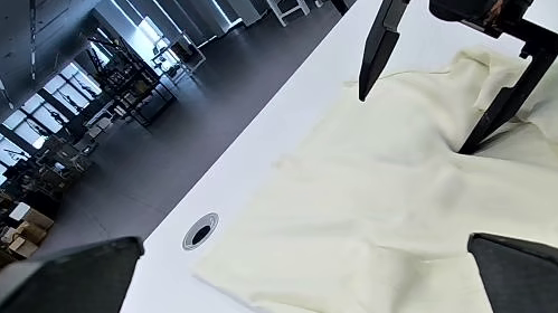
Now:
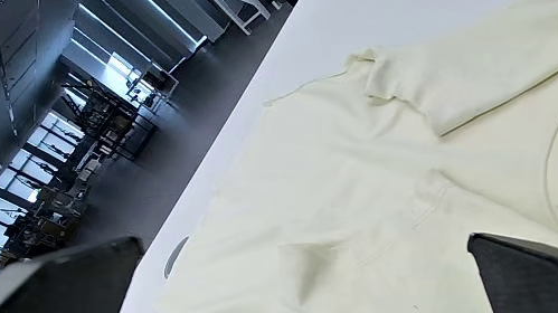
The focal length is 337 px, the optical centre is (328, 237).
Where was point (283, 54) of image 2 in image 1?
[330, 53]
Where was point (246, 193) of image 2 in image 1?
[277, 182]
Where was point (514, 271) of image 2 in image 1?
on the gripper
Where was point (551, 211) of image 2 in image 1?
out of view
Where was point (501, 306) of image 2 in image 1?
on the gripper
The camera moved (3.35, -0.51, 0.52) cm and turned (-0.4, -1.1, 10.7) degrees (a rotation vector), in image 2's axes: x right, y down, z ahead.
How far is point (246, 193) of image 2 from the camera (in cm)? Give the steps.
Match in image 1: (277, 182)
Lens distortion: small
Without the rotation = (277, 182) rotated by (0.4, 1.1, -10.7) degrees = (274, 190)
Disparity in x = 274 - 246 = 28 px
Pixels from centre = 274 - 328 = -54 px
Depth = (focal length × move right - pixels from centre × move ahead) / disparity = (337 × 3.35 - (-54) × 0.52) / 28 = (1128.95 - (-28.08)) / 28 = 1157.03 / 28 = 41.3 cm
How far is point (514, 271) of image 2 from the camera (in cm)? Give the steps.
Match in image 1: it moves with the camera, so can't triangulate
Depth by eye ≈ 7.7 cm
